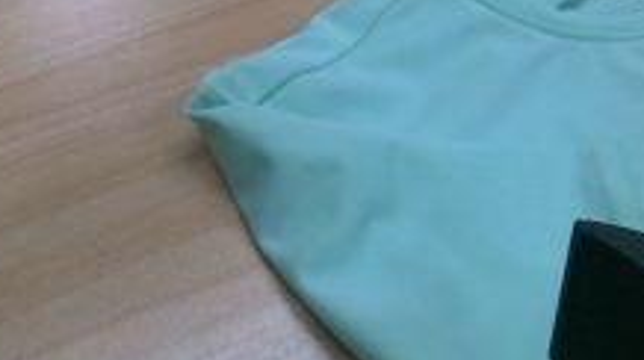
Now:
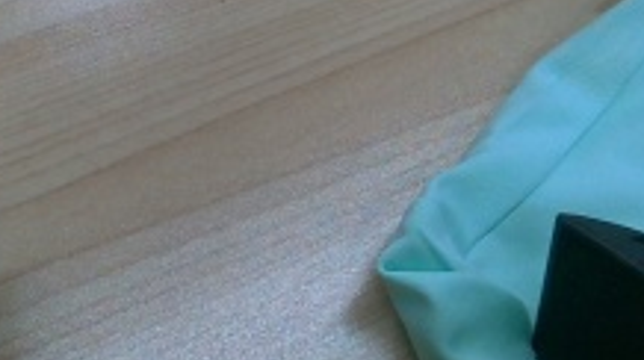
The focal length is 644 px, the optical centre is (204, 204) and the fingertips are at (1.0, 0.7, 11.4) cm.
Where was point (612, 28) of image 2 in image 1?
out of view
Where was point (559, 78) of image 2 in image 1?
[329, 22]
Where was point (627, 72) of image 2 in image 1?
[373, 17]
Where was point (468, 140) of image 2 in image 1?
[260, 51]
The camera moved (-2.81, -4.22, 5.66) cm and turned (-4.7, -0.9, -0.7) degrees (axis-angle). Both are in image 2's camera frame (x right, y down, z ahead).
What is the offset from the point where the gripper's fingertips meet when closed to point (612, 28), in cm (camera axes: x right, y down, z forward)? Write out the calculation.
Match in image 1: out of view, so can't triangulate
Depth by eye ~ 12.2 cm
Right of the camera = (x - centre x) * depth / focal length = (612 - 204) * 12.2 / 644 = 7.7 cm
Down from the camera = (y - centre y) * depth / focal length = (28 - 204) * 12.2 / 644 = -3.3 cm
From the fingertips = (right, down, depth) - fingertips = (7.7, -3.3, 12.2) - (1.0, 0.7, 11.4) = (6.7, -4.0, 0.8) cm
If I closed now, would that point be between the fingertips? no
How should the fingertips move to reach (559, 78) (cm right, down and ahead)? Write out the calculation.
Match in image 1: (329, 22)
Lens distortion: small
With the camera's turn undone = (329, 22) rotated by (4.7, 0.9, 0.7) degrees = (346, -36)
Parallax in x = 346 - 559 = -213 px
Pixels from centre = 346 - 204 = 142 px
Depth = (focal length * move right - pixels from centre * move ahead) / parallax = (644 * (-2.81) - 142 * 5.66) / (-213) = (-1809.64 - 803.72) / (-213) = -2613.36 / (-213) = 12.3 cm
Right of the camera = (x - centre x) * depth / focal length = (559 - 204) * 12.3 / 644 = 6.8 cm
Down from the camera = (y - centre y) * depth / focal length = (78 - 204) * 12.3 / 644 = -2.4 cm
From the fingertips = (right, down, depth) - fingertips = (6.8, -2.4, 12.3) - (1.0, 0.7, 11.4) = (5.8, -3.1, 0.9) cm
If I closed now, would that point be between the fingertips? no
